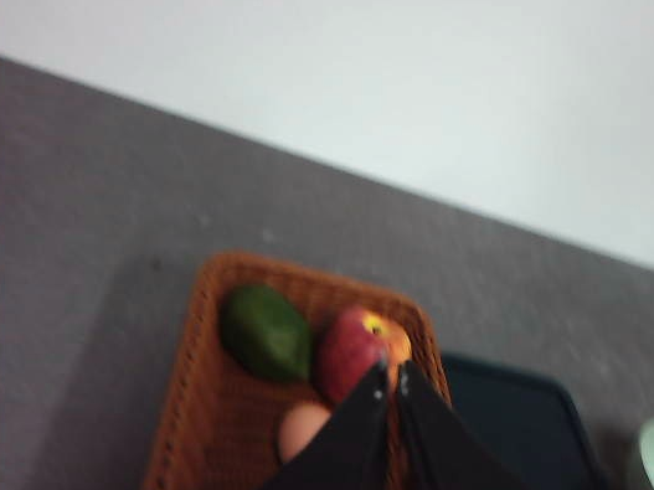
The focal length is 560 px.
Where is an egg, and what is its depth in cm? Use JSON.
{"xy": [303, 421], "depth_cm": 37.3}
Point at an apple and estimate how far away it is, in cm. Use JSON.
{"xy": [361, 338], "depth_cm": 41.0}
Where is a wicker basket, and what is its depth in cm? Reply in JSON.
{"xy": [212, 455], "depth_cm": 36.9}
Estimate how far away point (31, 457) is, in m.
0.332
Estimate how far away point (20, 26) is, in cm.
61.0
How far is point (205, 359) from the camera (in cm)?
37.5
